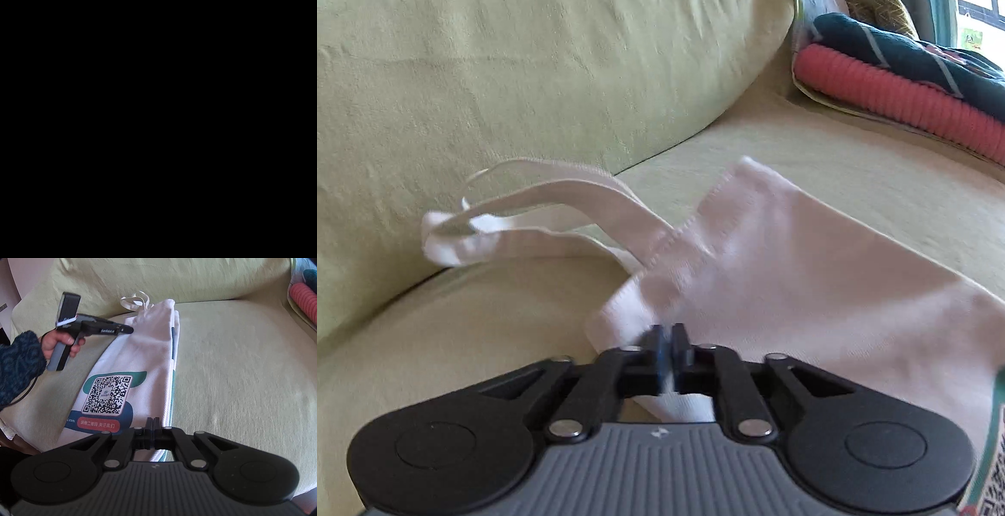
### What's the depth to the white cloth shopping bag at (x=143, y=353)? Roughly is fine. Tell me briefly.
Looks like 25 centimetres.

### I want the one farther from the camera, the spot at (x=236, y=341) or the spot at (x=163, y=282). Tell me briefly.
Looks like the spot at (x=163, y=282).

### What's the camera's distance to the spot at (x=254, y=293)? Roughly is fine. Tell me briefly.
That's 37 centimetres.

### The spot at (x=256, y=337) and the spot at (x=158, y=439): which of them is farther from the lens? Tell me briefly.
The spot at (x=256, y=337) is the farther one.

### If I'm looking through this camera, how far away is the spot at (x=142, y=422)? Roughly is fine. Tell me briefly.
Depth: 16 centimetres.

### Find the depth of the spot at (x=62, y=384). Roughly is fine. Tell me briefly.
It's roughly 29 centimetres from the lens.

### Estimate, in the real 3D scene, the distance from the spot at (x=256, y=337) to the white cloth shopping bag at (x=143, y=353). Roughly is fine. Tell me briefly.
About 22 centimetres, straight-line.

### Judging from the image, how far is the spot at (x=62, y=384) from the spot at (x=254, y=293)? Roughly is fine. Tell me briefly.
Around 66 centimetres, point to point.

